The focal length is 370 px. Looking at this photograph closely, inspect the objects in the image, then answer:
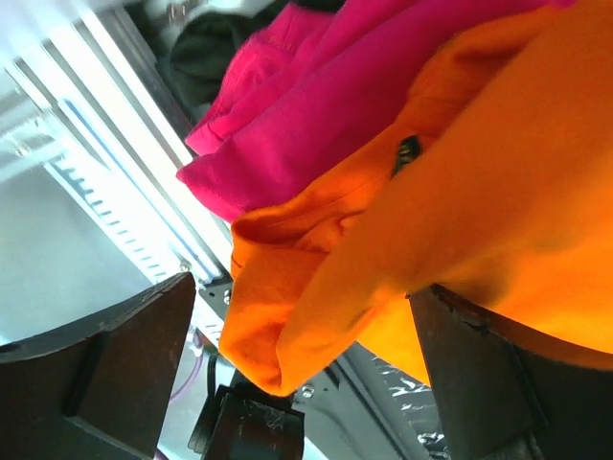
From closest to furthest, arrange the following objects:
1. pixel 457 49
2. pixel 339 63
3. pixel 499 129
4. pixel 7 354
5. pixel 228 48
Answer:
pixel 7 354 < pixel 499 129 < pixel 457 49 < pixel 339 63 < pixel 228 48

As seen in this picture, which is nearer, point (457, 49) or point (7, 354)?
point (7, 354)

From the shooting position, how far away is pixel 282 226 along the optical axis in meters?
0.158

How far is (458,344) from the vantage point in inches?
4.19

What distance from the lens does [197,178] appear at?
0.540ft

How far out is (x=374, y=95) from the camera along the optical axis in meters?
0.136

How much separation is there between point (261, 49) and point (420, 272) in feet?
0.451

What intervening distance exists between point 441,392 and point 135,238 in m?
0.299

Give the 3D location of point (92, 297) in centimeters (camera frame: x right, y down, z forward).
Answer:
(-24.0, 7.1, 41.2)

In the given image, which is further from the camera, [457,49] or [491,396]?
[457,49]

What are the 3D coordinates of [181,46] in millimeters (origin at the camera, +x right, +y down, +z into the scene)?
(-69, -102, 202)

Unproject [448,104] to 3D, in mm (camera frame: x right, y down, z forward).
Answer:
(46, -42, 121)

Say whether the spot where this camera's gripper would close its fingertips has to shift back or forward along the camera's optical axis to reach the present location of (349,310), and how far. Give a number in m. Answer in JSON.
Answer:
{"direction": "back", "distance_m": 0.030}

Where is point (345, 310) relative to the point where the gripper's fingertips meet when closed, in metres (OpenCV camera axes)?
(0.014, 0.006, -0.029)

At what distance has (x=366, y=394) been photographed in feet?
1.465

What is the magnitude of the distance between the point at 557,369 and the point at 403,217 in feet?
0.170

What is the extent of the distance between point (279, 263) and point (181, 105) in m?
0.159

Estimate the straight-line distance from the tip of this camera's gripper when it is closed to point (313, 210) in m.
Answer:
0.029

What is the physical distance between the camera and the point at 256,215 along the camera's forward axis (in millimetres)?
158

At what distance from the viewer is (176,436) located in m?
0.646

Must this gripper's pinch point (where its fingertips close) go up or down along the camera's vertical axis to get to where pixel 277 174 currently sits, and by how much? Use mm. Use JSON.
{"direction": "up", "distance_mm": 44}

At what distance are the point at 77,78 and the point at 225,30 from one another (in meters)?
0.119

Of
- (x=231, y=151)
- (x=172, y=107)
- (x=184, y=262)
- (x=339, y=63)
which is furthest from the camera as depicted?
(x=184, y=262)

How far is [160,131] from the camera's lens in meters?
0.257

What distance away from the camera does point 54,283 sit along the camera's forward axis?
40.7 cm

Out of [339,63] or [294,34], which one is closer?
[339,63]
